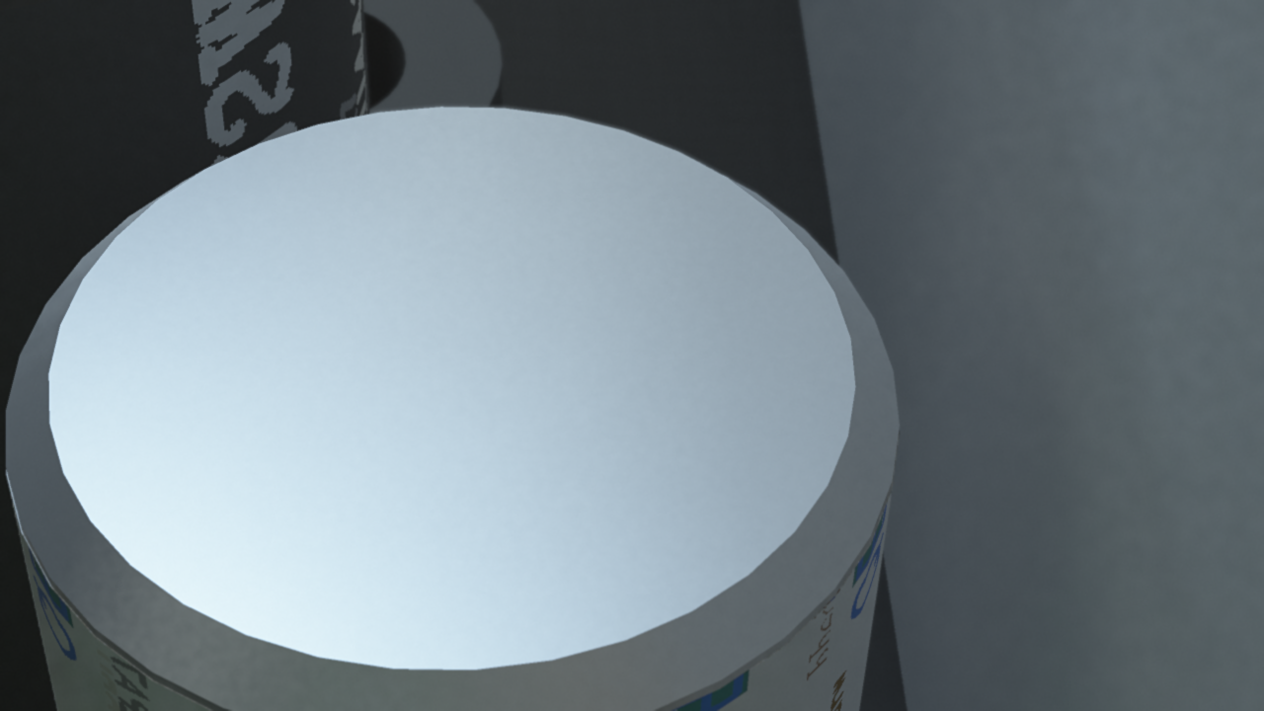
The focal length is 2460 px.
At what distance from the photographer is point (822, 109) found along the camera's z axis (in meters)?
0.397

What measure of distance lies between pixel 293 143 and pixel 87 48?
0.079 ft

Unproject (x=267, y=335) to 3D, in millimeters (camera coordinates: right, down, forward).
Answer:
(-30, -2, 204)

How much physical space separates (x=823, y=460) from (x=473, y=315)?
3.3 centimetres

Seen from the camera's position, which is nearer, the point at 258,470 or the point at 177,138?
the point at 258,470

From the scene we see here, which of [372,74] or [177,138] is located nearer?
[177,138]

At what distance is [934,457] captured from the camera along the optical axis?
294 millimetres

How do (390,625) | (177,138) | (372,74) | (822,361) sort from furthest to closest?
(372,74) → (177,138) → (822,361) → (390,625)

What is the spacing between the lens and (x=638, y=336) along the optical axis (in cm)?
20.5

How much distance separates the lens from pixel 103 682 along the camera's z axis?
0.626 feet

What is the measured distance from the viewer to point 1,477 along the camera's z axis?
26.4cm

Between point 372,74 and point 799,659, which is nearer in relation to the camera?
point 799,659

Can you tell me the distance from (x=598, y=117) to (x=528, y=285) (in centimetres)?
19.6

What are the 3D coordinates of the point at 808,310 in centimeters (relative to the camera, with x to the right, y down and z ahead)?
(1.5, -0.4, 20.8)

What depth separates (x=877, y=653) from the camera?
32.3cm

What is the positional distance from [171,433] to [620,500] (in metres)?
0.036

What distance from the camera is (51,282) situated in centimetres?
24.7

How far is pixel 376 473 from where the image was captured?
0.634 ft

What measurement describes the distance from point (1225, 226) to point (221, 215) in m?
0.088

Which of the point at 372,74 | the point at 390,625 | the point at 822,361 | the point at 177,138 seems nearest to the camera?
the point at 390,625

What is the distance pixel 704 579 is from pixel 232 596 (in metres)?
0.035

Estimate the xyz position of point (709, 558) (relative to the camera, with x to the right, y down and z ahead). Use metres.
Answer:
(0.006, 0.015, 0.188)

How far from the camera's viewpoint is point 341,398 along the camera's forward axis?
0.199 metres
